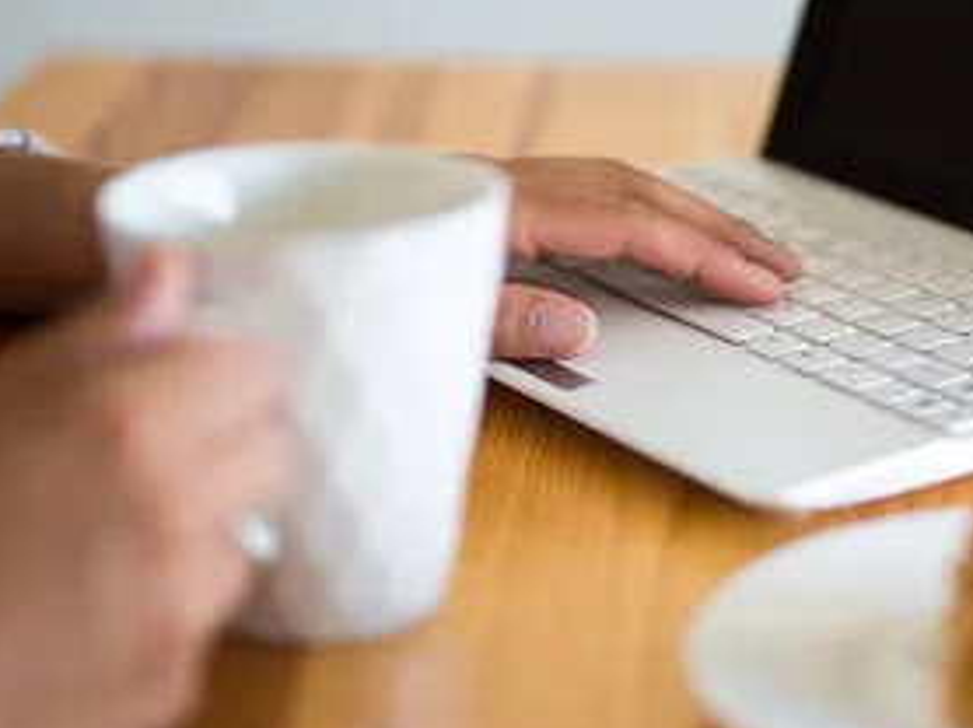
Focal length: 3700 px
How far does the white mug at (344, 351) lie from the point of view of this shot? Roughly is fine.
0.80 metres
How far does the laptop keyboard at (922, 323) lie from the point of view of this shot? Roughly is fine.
1.02 metres
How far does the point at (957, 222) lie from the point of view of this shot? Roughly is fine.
1.13 metres
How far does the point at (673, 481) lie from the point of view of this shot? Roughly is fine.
0.94 metres
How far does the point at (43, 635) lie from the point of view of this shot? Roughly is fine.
0.75 metres
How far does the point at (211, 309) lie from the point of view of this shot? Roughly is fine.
0.80 metres
